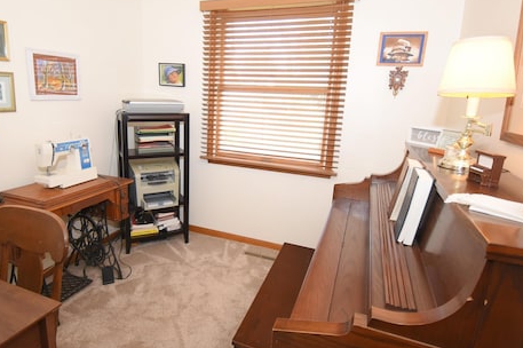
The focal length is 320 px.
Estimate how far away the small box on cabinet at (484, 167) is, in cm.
103.4
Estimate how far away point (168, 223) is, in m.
2.95
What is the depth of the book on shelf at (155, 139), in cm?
277.0
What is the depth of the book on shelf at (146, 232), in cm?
282.2
